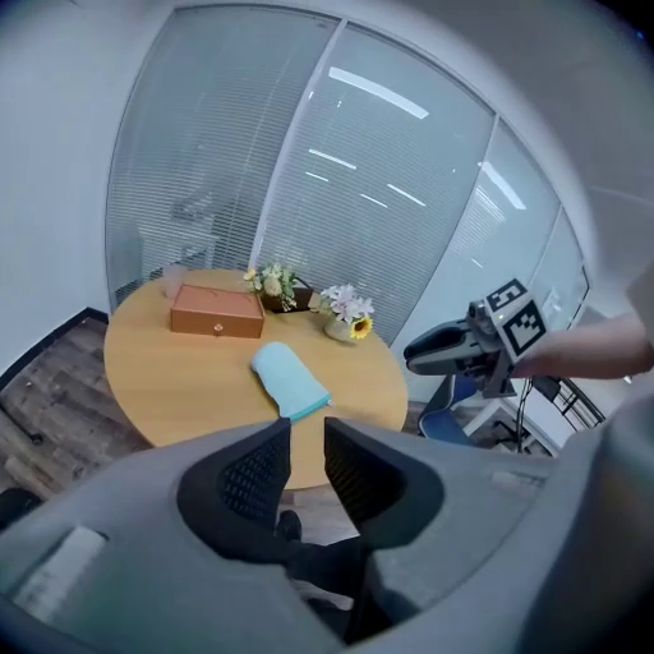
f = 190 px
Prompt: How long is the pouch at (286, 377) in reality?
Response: 189 mm

